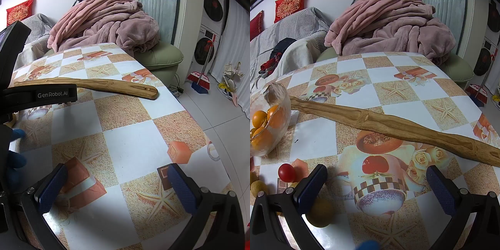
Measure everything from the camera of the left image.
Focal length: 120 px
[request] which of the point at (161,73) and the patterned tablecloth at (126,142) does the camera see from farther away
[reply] the point at (161,73)
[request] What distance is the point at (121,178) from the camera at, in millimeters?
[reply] 106 mm
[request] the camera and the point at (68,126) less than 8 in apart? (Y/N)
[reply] Y
